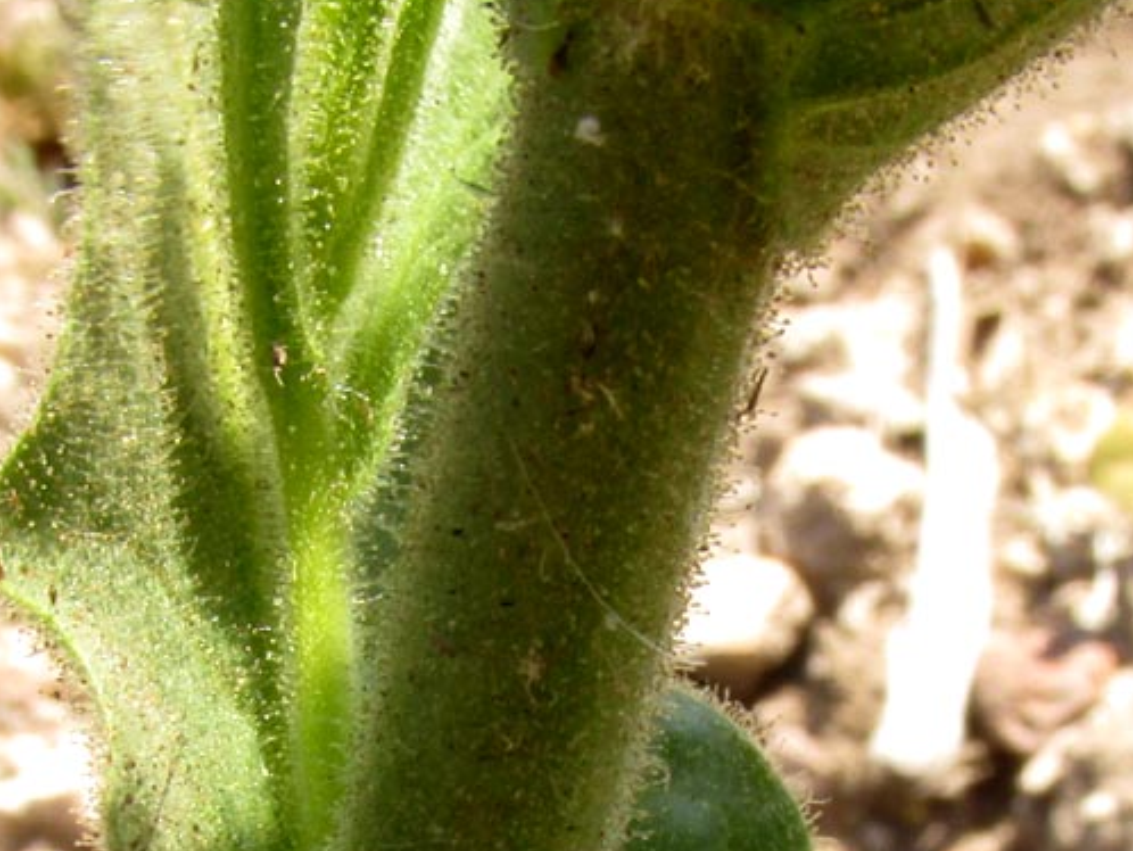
Query: How wide must the gripper open to fit around the white rock at <745, 620>?
Result: About 0.6 in across.
Query: What's the real length of the white stick on ground at <943, 563>, longest dimension?
Result: Roughly 2.2 in at its longest.
Query: Depth of the white stick on ground at <943, 563> from the viewer?
Result: Approximately 12.7 in.
